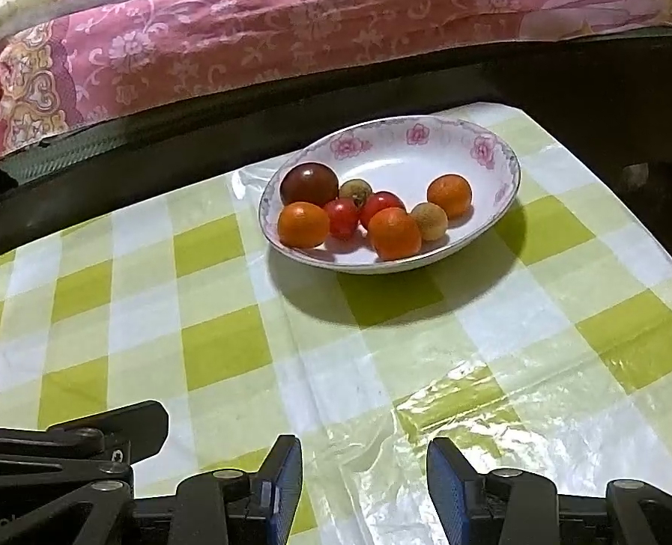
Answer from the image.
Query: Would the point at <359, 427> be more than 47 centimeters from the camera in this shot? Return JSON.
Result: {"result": false}
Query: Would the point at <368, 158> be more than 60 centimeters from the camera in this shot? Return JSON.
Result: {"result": false}
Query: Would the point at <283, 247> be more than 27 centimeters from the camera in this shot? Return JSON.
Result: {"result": true}
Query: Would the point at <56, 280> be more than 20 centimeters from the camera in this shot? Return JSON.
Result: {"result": true}
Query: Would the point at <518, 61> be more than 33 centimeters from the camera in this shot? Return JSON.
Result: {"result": true}
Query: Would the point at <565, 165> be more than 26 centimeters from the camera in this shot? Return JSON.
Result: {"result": true}
